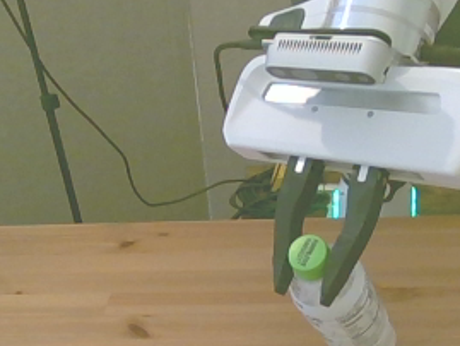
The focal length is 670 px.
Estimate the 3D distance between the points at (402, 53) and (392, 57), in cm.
0.7
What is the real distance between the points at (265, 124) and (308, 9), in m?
0.09
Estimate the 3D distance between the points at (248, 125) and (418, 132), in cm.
13.3
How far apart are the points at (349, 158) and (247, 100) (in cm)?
10.4
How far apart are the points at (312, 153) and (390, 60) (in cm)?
8.4
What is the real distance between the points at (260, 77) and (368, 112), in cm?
9.8
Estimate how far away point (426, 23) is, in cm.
47.3
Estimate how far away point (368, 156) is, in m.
0.46
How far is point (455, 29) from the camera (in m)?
0.56
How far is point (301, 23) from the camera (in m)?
0.49
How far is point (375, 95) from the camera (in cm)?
46.9
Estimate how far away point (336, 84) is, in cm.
48.4
